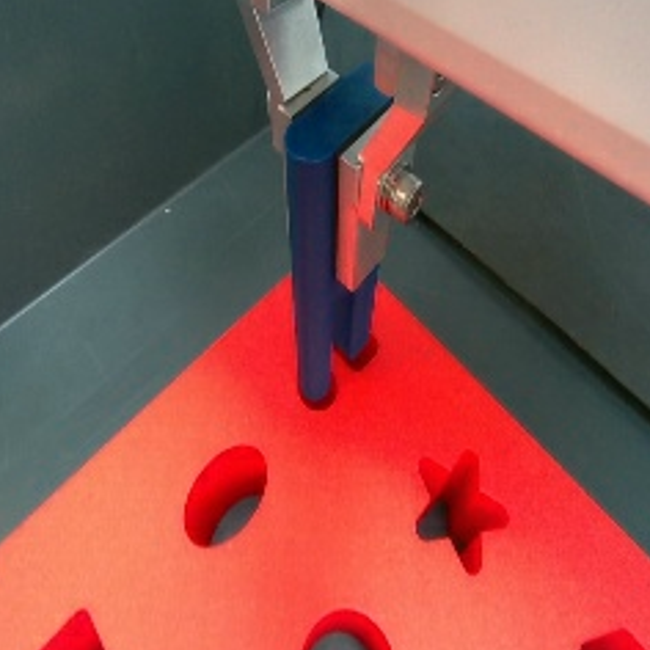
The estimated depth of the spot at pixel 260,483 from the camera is 20.4 cm.
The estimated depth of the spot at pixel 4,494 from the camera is 21.9 cm.
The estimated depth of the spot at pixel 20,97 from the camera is 23.3 cm.
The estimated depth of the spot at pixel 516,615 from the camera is 15.8 cm.
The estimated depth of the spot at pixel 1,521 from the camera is 21.3 cm.
